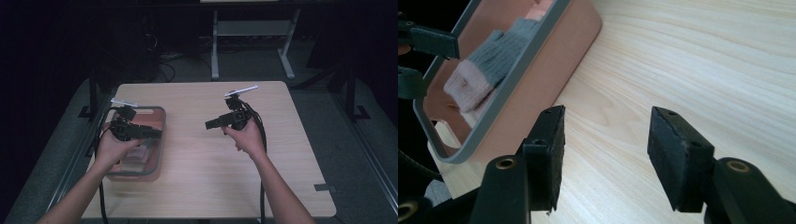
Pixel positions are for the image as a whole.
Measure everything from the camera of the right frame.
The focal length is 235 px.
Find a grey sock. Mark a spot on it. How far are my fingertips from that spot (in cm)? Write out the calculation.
Where the fingertips would meet: pixel (603, 120), depth ~ 11.2 cm
Grey sock: pixel (492, 56), depth ~ 30.9 cm
Ahead = object depth - fingertip depth = 30.9 - 11.2 = 19.7 cm
Right of the fingertips ~ -13.0 cm
Down from the fingertips ~ -7.3 cm
Straight-line distance = sqrt(ahead**2 + right**2 + down**2) = sqrt(19.7**2 + (-13.0)**2 + (-7.3)**2) = 24.7 cm
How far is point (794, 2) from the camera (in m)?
0.205
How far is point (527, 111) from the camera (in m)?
0.288
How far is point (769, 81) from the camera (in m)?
0.197
